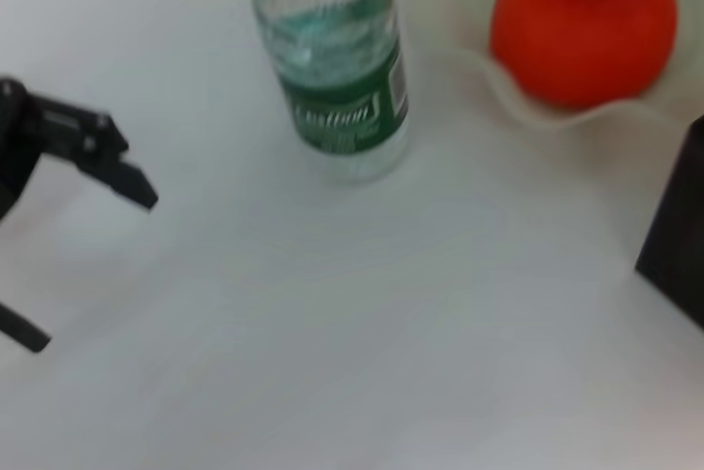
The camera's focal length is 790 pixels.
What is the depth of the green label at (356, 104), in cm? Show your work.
True span ≈ 5.4 cm
Opposite edges: (295, 123), (405, 90)
Span in pixels = √((405 - 295)² + (123 - 90)²) = 115 px
Distance from the camera = focal length × true span / span in pixels = 790 × 5.4 / 115 = 37.1 cm
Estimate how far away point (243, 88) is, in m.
0.458
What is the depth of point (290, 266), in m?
0.399
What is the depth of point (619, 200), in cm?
38.0
